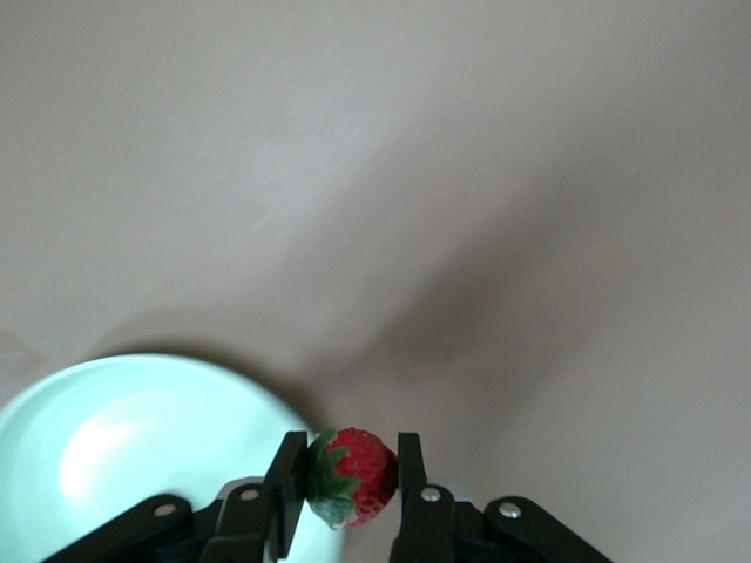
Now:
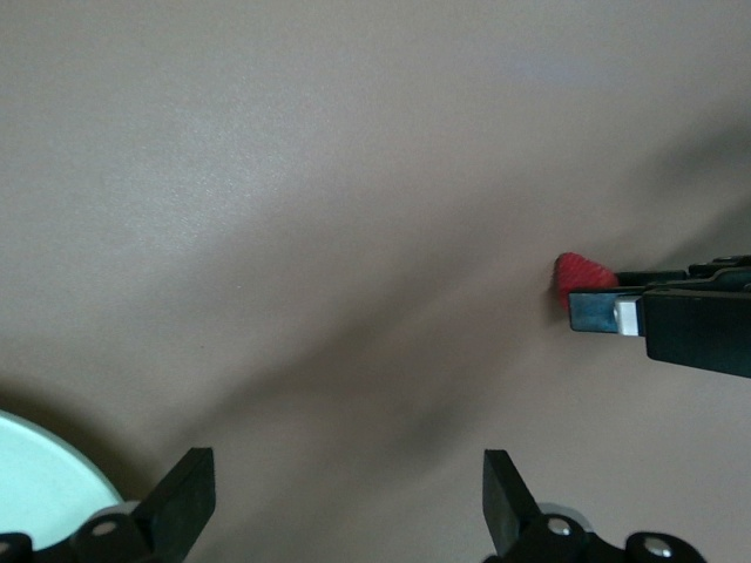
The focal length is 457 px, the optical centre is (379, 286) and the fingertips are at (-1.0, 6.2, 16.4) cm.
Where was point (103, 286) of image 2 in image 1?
[251, 256]
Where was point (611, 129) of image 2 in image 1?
out of view
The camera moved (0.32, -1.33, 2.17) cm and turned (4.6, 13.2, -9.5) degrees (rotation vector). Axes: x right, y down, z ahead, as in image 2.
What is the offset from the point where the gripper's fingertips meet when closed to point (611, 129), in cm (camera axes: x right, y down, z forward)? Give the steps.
Match in image 1: out of view, so can't triangulate
Estimated depth ≈ 24.4 cm
Right of the camera ≈ 12.6 cm
Down from the camera ≈ -8.5 cm
From the fingertips = (right, down, depth) − fingertips = (12.6, -8.5, 24.4) − (-1.0, 6.2, 16.4) = (13.6, -14.7, 8.0) cm
Between the fingers? no
